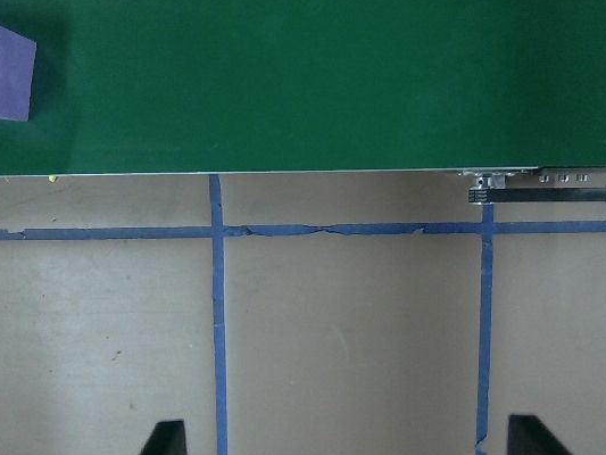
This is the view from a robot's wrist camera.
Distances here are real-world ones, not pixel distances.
Between the point at [597, 338] and the point at [312, 190], what's the distance?
=> ~288 millimetres
Find the depth of the point at [407, 196].
=> ~464 millimetres
Calculate the distance from the point at [295, 313] to the point at [407, 196].
=> ~145 millimetres
